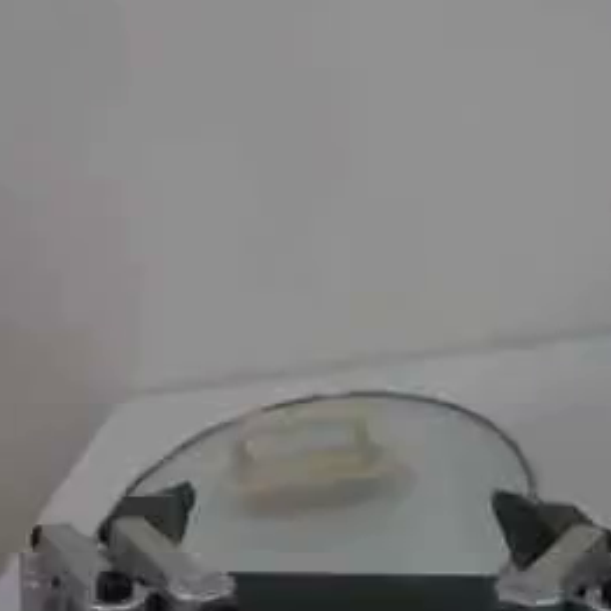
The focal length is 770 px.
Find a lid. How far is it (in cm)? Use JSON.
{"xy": [346, 483], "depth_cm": 50.4}
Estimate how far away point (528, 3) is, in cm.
56.1
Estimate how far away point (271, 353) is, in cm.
69.8
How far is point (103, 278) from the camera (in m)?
0.687
